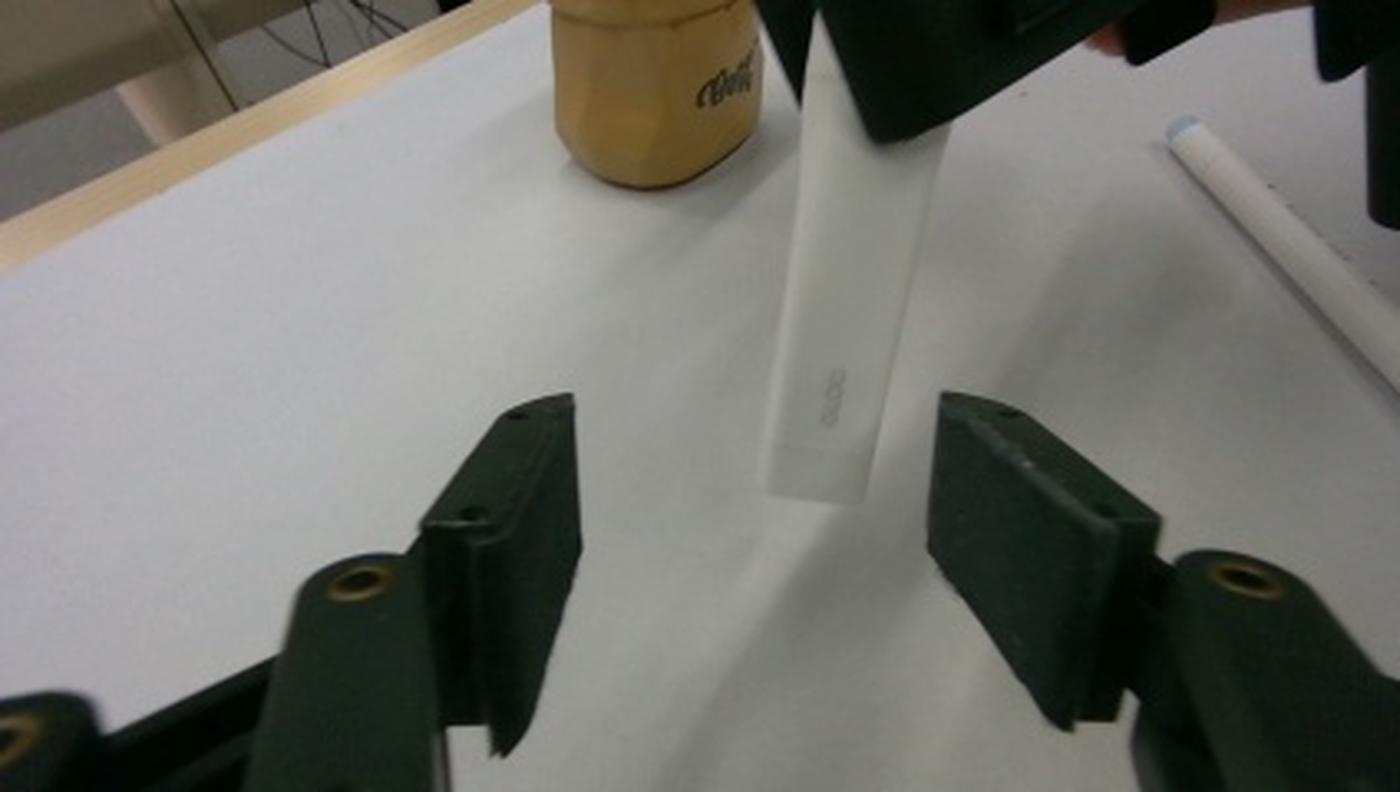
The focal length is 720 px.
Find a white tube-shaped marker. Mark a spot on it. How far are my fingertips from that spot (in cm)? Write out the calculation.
Where the fingertips would meet: at (760, 443), depth ≈ 11.4 cm
White tube-shaped marker: at (863, 179), depth ≈ 10.9 cm
Forward = object depth - fingertip depth = 10.9 - 11.4 = -0.5 cm
Right of the fingertips ≈ 1.5 cm
Down from the fingertips ≈ -4.0 cm
Straight-line distance = sqrt(forward^2 + right^2 + down^2) = sqrt((-0.5)^2 + 1.5^2 + (-4.0)^2) = 4.3 cm
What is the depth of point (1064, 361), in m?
0.202
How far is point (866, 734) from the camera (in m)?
0.141
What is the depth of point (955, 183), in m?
0.263
